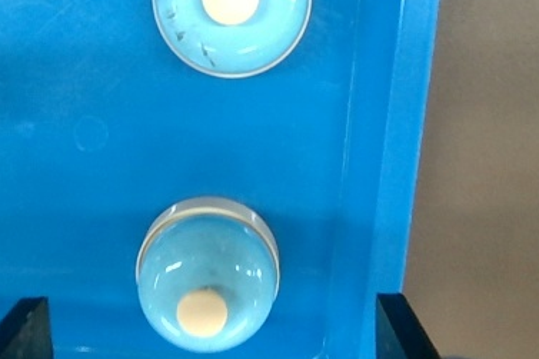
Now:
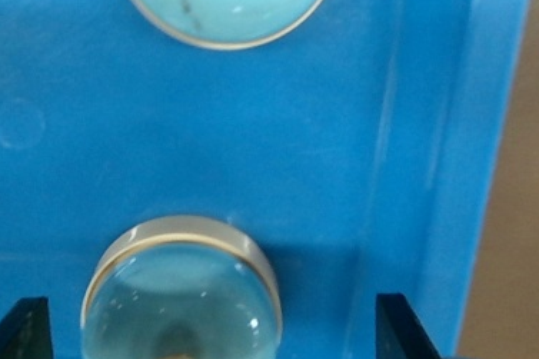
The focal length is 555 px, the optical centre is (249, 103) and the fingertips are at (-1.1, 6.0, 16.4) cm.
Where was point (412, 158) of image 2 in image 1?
[366, 149]
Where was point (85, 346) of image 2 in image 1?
[140, 287]
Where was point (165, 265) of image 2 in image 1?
[195, 230]
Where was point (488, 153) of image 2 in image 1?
[414, 144]
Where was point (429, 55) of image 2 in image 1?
[373, 76]
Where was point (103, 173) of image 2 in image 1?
[150, 166]
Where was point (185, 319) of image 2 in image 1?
[209, 265]
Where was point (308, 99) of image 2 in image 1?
[293, 109]
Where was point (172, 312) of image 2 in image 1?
[200, 260]
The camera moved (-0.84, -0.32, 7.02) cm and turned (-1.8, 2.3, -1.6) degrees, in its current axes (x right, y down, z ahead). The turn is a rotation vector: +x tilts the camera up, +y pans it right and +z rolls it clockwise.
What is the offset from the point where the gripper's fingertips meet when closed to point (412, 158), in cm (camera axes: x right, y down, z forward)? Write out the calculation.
In image 1: (366, 149)
Lens distortion: small
With the camera's turn undone = (366, 149) rotated by (1.8, -2.3, 1.6) degrees = (342, 134)
Shift in x = 342 − 412 = -70 px
Pixels from centre = 342 − 249 = 93 px
Depth = (focal length × move right − pixels from centre × move ahead) ÷ shift = (555 × (-0.84) − 93 × 7.02) ÷ (-70) = (-466.2 − 652.86) ÷ (-70) = -1119.06 ÷ (-70) = 16.0 cm
Right of the camera = (x − centre x) × depth ÷ focal length = (412 − 249) × 16.0 ÷ 555 = 4.7 cm
Down from the camera = (y − centre y) × depth ÷ focal length = (158 − 103) × 16.0 ÷ 555 = 1.6 cm
From the fingertips = (right, down, depth) − fingertips = (4.7, 1.6, 16.0) − (-1.1, 6.0, 16.4) = (5.8, -4.4, -0.4) cm
Between the fingers? no
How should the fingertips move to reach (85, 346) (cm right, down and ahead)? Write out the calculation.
In image 1: (140, 287)
Lens distortion: small
With the camera's turn undone = (140, 287) rotated by (1.8, -2.3, 1.6) degrees = (113, 266)
Shift in y = 266 − 346 = -80 px
Pixels from centre = 266 − 103 = 163 px
Depth = (focal length × move down − pixels from centre × move ahead) ÷ shift = (555 × (-0.32) − 163 × 7.02) ÷ (-80) = (-177.6 − 1144.26) ÷ (-80) = -1321.86 ÷ (-80) = 16.5 cm
Right of the camera = (x − centre x) × depth ÷ focal length = (85 − 249) × 16.5 ÷ 555 = -4.9 cm
Down from the camera = (y − centre y) × depth ÷ focal length = (346 − 103) × 16.5 ÷ 555 = 7.2 cm
From the fingertips = (right, down, depth) − fingertips = (-4.9, 7.2, 16.5) − (-1.1, 6.0, 16.4) = (-3.8, 1.2, 0.1) cm
Between the fingers? maybe
